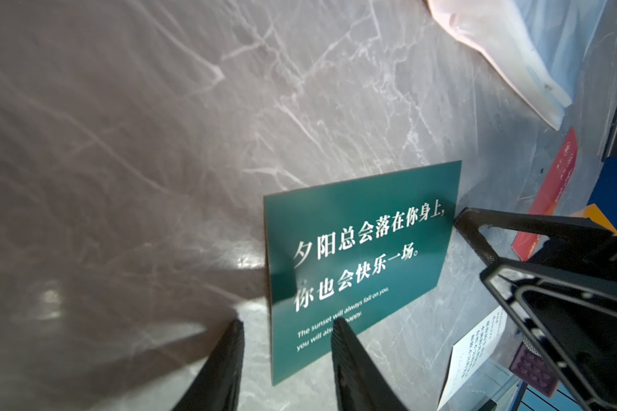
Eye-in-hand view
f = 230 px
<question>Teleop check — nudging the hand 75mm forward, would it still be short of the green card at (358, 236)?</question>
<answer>no</answer>
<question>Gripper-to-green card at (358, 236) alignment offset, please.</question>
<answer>right 35mm; up 18mm</answer>
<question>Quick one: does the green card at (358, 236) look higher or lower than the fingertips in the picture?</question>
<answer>higher</answer>
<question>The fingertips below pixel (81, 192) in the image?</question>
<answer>yes</answer>
